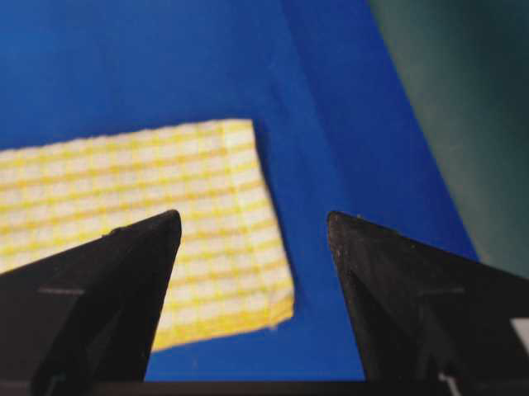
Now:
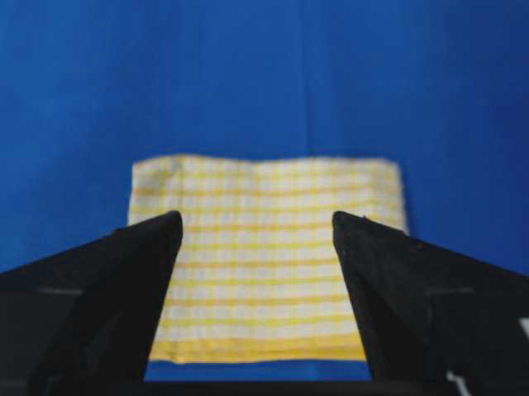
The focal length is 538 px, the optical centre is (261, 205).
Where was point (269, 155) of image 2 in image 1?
out of view
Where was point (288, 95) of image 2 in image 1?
out of view
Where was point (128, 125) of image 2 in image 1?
out of view
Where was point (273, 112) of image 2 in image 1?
out of view
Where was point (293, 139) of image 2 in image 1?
out of view
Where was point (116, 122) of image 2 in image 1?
out of view
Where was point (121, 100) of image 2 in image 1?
out of view
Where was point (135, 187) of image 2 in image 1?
out of view
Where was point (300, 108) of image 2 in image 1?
out of view
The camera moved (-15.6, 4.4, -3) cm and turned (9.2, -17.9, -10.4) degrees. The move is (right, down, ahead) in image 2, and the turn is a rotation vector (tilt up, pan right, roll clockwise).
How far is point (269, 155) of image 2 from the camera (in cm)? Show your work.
Same point in image 1: out of view, so can't triangulate
Depth by eye ≈ 40.3 cm
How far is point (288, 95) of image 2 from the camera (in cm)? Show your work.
Same point in image 1: out of view, so can't triangulate
Depth by eye ≈ 43.4 cm
